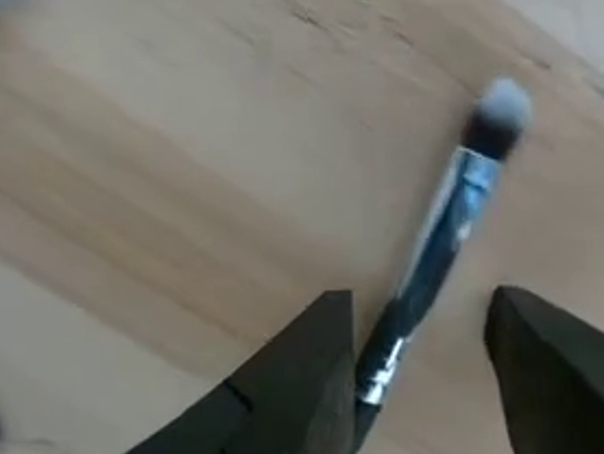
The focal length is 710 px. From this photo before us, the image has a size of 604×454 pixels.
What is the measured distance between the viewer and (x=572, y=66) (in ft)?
0.359

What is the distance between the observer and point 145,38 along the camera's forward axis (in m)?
0.115

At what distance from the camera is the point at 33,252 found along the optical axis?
125 mm

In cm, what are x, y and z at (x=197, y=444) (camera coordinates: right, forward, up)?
(-0.9, 6.4, -1.9)

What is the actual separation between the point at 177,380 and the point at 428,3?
0.254 feet

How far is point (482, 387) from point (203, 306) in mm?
51

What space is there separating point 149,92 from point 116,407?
56 mm

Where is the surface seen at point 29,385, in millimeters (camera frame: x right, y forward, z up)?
(-47, 131, -28)

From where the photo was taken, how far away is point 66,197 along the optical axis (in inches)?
4.83

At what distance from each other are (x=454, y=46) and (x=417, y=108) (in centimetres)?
1.1

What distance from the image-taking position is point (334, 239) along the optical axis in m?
0.121

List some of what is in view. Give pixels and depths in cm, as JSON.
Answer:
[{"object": "small thin brush", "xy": [448, 234], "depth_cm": 11.5}]

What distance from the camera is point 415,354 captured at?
125mm

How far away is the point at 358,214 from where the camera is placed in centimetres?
11.9

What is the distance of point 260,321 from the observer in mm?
126
